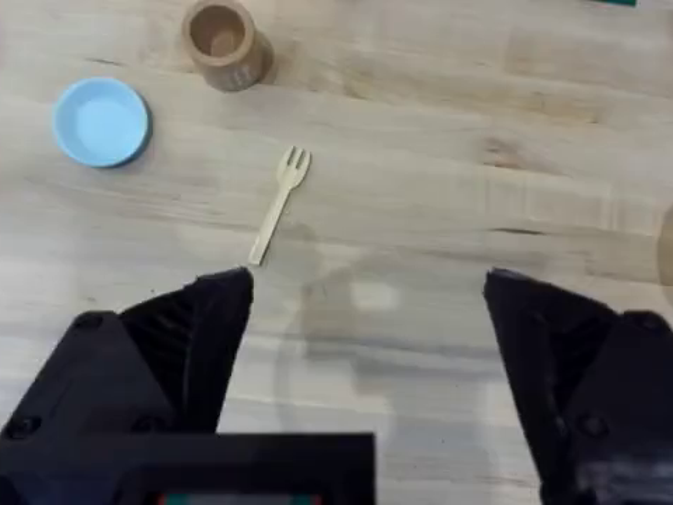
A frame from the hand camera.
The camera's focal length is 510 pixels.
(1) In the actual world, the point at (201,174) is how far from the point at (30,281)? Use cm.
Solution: 17
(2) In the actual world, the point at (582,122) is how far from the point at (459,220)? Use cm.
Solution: 15
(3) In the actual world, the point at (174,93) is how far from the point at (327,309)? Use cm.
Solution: 24
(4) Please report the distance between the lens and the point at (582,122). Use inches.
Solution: 19
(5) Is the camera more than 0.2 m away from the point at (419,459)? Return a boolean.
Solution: true
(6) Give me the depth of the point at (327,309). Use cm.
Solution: 46
